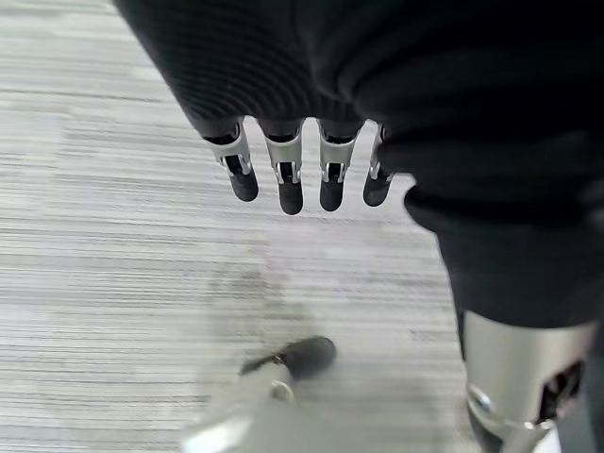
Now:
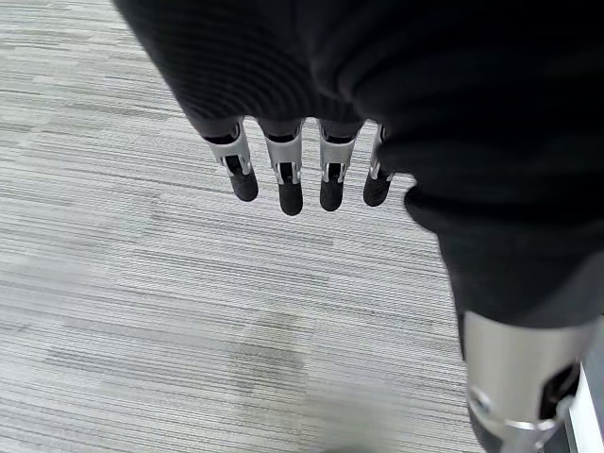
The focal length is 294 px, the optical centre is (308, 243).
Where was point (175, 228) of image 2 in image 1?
[97, 148]
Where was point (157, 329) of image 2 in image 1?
[98, 257]
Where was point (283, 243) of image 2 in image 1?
hidden
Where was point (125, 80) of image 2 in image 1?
out of view
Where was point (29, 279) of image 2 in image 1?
out of view
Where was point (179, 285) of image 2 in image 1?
[115, 209]
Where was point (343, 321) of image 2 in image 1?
[296, 229]
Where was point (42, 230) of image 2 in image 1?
out of view
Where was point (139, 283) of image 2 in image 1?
[67, 211]
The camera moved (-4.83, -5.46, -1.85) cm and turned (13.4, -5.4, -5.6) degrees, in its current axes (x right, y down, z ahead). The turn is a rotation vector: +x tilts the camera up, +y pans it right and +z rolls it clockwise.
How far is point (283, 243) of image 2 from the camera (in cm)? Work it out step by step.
Match in image 1: hidden, so can't triangulate
Depth by eye ≈ 77.3 cm
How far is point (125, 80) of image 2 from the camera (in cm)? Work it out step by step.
Match in image 1: out of view, so can't triangulate
Depth by eye ≈ 105.4 cm
